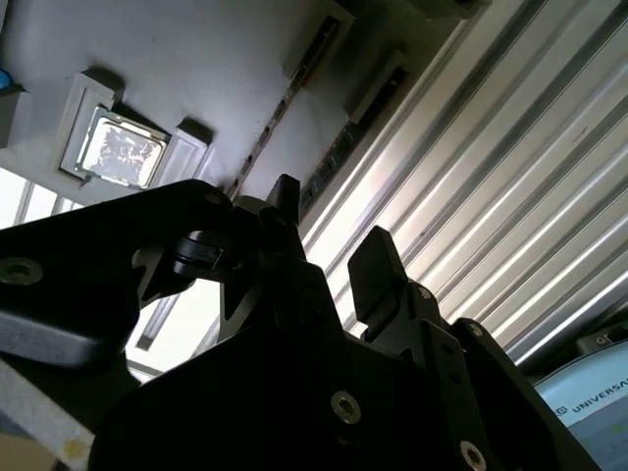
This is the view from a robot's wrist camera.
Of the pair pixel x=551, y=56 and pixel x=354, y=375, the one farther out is pixel x=551, y=56.
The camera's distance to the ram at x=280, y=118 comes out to 19 cm.
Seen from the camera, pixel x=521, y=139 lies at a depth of 21 cm.
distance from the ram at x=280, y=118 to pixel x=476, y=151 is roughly 11 cm
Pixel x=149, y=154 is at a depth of 20 cm.
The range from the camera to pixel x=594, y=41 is 19 cm.
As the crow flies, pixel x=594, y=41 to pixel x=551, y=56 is 2 cm.
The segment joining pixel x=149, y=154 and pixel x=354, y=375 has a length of 17 cm.
